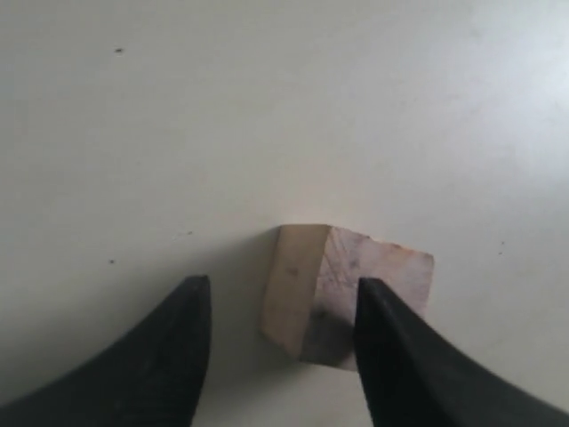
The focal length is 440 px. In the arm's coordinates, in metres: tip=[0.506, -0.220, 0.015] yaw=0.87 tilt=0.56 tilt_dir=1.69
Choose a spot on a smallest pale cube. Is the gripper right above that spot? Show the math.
Smallest pale cube: pixel (321, 260)
Where the gripper would land: (245, 287)
Gap right in the image ≈ 0.010 m
Gap up in the image ≈ 0.013 m
Image right, in the arm's axes = (cos(yaw), sin(yaw)) = (cos(0.87), sin(0.87)) = (0.645, 0.764)
Image up, in the arm's axes = (-sin(yaw), cos(yaw)) = (-0.764, 0.645)
Move = gap right × image right + gap up × image up = 0.010 × (0.645, 0.764) + 0.013 × (-0.764, 0.645) = (-0.003, 0.016) m
Target = tip + move = (0.506, -0.220) + (-0.003, 0.016) = (0.503, -0.204) m
Distance to move = √((-0.003)² + 0.016²) = 0.016 m
Lined up (within 0.02 m)? 0.016 < 0.02, so yes
